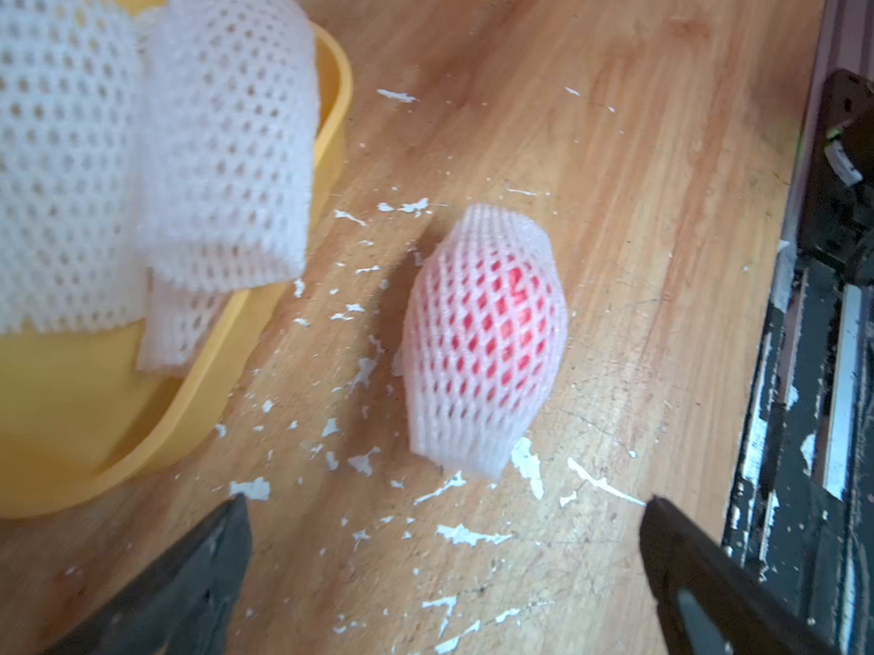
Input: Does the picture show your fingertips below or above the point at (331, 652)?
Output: Above.
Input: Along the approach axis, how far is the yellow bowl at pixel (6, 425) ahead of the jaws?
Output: 83 mm.
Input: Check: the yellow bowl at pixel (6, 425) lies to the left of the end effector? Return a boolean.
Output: True
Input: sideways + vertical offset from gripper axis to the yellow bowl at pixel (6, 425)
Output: Left by 210 mm, down by 54 mm.
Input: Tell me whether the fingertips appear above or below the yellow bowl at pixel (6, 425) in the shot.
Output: Below.
